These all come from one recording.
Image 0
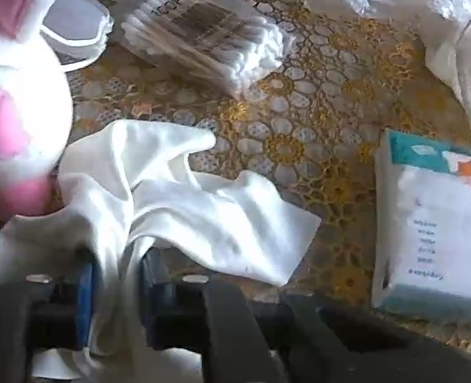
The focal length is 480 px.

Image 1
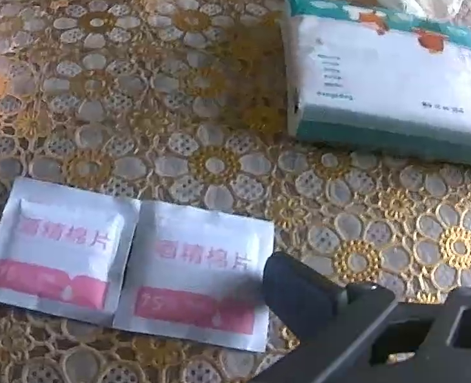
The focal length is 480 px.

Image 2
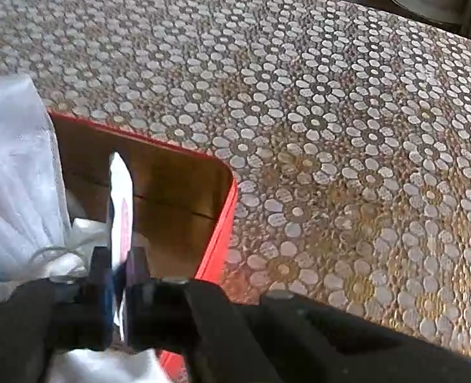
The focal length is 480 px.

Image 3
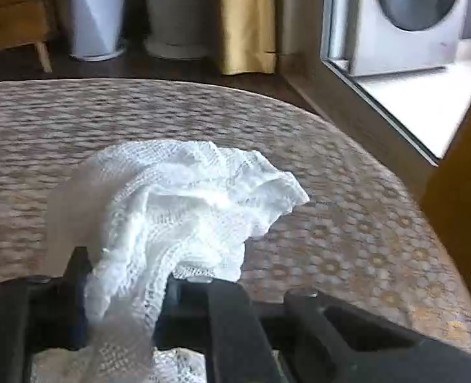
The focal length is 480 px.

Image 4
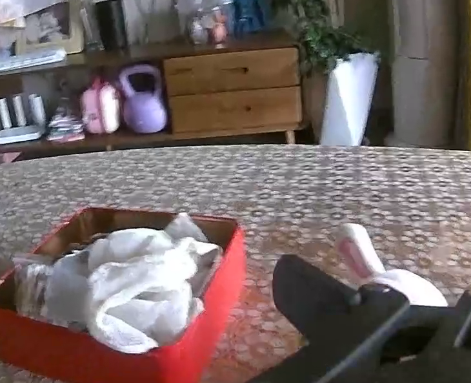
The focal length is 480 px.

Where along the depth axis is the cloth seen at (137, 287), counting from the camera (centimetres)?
31.2

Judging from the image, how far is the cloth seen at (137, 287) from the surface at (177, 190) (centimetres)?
36.3

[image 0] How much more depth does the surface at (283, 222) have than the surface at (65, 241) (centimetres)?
7.3

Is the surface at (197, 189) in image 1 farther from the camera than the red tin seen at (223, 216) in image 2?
No

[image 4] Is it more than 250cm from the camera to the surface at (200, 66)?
No

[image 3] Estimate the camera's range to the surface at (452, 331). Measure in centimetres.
37.9

